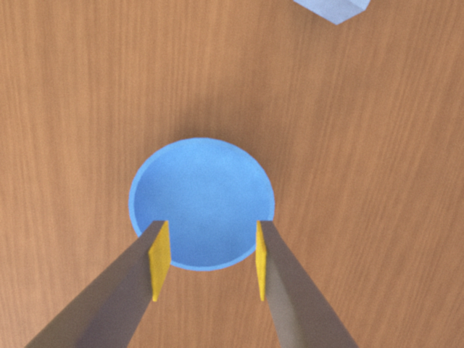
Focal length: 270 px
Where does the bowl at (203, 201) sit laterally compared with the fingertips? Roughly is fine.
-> 1 centimetre left
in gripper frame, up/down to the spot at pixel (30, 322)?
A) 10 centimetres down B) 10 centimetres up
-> A) 10 centimetres down
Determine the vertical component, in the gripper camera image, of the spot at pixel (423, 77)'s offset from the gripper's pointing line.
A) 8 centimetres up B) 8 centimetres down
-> A) 8 centimetres up
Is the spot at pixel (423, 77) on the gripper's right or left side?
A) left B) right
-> B) right
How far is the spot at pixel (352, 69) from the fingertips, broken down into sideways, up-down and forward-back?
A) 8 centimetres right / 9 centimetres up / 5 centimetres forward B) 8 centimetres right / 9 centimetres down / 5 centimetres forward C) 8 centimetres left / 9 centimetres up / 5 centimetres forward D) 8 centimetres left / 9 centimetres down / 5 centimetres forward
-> A) 8 centimetres right / 9 centimetres up / 5 centimetres forward
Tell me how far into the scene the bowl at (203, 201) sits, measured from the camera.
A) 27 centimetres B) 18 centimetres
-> B) 18 centimetres
